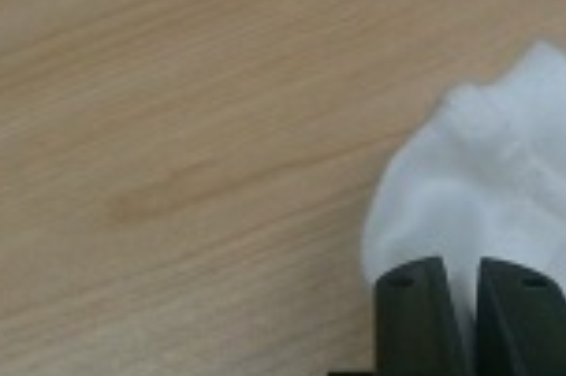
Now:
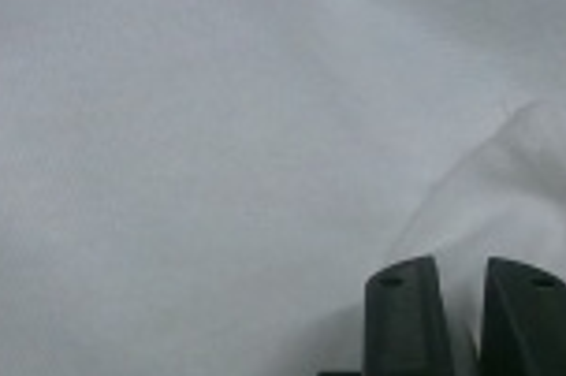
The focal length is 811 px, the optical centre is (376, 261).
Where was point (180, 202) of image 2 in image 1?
out of view
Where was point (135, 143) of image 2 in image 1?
out of view
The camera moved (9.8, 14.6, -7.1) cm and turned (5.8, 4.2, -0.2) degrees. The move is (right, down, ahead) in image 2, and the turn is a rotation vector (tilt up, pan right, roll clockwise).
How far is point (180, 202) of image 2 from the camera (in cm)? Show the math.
In image 1: out of view, so can't triangulate
Depth ≈ 14.2 cm
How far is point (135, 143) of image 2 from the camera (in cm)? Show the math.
In image 1: out of view, so can't triangulate
Depth ≈ 14.8 cm
